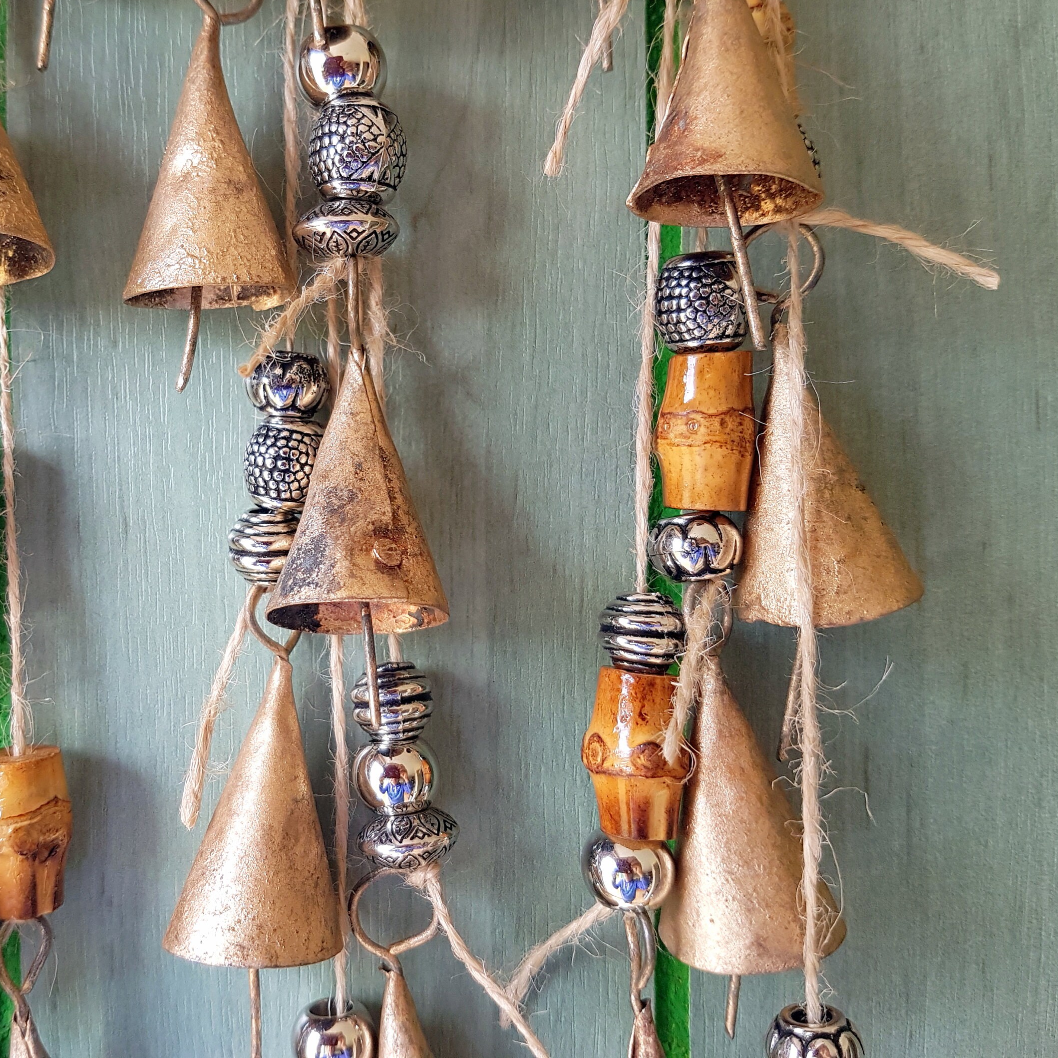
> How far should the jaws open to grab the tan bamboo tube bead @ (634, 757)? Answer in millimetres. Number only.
16
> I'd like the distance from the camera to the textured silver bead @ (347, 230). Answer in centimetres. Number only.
17.2
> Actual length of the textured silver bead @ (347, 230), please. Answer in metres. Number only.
0.016
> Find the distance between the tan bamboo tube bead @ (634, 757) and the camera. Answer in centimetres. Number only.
17.4
